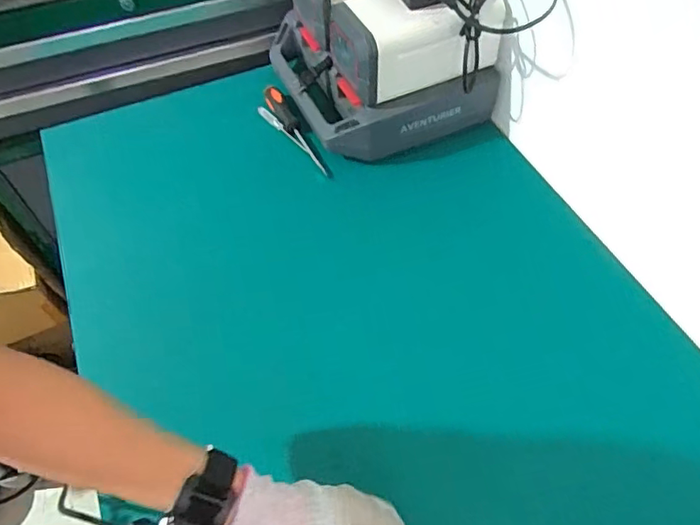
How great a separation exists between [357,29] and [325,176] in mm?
205

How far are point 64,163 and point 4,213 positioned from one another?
0.923 feet

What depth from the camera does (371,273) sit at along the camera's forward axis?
2.744ft

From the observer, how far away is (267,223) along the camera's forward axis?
0.864m

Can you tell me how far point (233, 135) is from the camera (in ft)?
2.657

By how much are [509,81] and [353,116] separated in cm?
20.8

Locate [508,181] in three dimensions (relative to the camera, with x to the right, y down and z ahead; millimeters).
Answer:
(217, -110, 731)

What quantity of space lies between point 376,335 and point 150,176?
43.1cm

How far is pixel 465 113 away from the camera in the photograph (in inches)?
27.99

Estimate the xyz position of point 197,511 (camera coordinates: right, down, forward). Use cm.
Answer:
(-10.2, 16.6, 35.8)

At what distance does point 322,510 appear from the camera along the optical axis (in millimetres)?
381

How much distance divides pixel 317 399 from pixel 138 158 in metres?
0.469

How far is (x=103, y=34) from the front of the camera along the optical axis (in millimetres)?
780

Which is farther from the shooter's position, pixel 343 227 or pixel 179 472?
pixel 343 227

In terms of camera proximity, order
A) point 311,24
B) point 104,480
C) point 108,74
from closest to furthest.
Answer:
point 104,480 < point 311,24 < point 108,74

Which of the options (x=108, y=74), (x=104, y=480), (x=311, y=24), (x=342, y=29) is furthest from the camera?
(x=108, y=74)

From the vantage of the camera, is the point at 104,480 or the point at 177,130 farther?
the point at 177,130

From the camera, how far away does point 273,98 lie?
0.782 metres

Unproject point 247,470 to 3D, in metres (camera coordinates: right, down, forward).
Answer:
(-0.073, 0.149, 0.382)

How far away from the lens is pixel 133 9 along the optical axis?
0.763m

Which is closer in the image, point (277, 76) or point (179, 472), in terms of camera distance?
point (179, 472)

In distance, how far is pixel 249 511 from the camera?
0.365 m

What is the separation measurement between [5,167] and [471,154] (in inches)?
29.58
